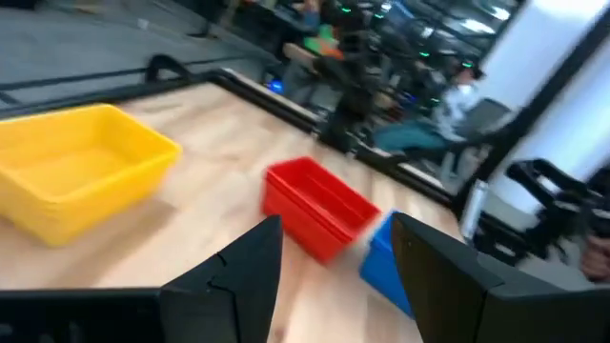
Measure the gap from the fingertips to the yellow basket at x=86, y=160.
Approximately 38.3 cm.
What distance is the red basket at x=310, y=208 from the camera at?
Approximately 40.0 cm.
State the lateral offset of the red basket at x=310, y=208 with respect to the gripper tips.
Left by 0.8 cm.
